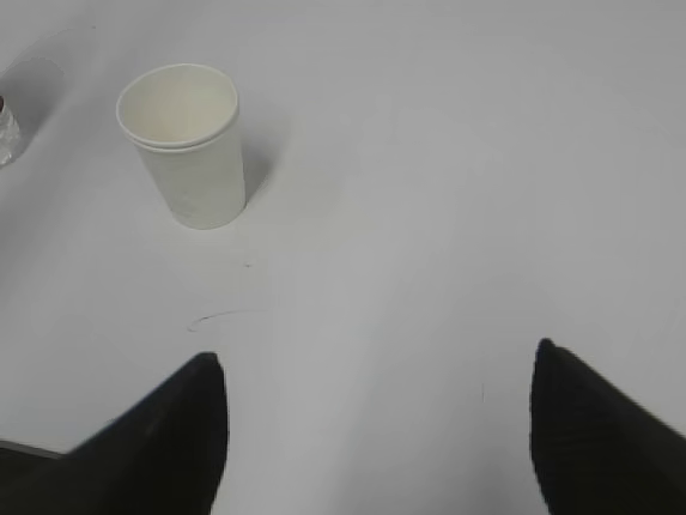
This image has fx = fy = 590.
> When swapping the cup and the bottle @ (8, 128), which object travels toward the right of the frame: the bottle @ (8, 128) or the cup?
the bottle
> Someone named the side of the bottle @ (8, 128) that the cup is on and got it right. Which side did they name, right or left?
right
